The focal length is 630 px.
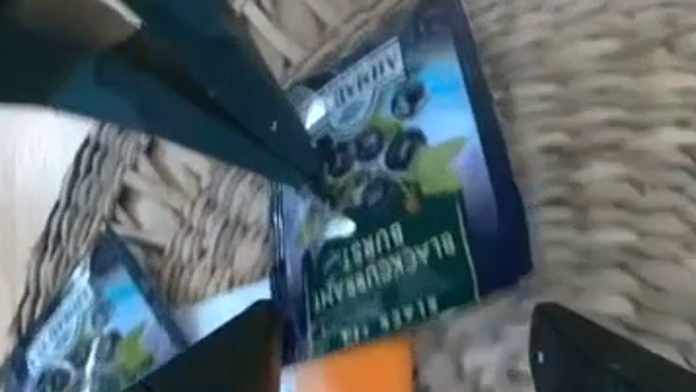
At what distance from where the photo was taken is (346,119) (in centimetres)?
14.7

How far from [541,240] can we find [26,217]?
207 mm

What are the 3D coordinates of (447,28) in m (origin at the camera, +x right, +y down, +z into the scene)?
(0.022, -0.036, 0.139)

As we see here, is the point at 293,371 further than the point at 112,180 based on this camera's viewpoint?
No

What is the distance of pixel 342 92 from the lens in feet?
0.494

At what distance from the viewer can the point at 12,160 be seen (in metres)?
0.268

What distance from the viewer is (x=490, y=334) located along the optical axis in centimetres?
11.8

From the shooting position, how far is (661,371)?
0.078 m

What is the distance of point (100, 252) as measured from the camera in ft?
0.623

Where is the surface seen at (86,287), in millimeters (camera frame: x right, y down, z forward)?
(-78, 27, 186)

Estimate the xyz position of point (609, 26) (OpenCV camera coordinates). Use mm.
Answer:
(51, -33, 124)

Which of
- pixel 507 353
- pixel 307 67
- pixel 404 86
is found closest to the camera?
pixel 507 353

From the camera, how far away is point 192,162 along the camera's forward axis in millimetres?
187

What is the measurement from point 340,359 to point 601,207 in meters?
0.058

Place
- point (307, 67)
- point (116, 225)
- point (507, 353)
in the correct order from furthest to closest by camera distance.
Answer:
point (116, 225) > point (307, 67) > point (507, 353)

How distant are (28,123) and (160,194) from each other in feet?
0.390

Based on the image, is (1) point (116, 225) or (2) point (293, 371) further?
(1) point (116, 225)

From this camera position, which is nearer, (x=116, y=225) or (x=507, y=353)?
(x=507, y=353)

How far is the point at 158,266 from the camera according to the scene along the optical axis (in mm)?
181

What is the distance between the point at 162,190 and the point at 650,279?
13.8cm

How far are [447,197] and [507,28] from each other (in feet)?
0.139

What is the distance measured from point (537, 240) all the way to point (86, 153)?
0.527ft

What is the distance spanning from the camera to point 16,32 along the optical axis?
0.379 feet
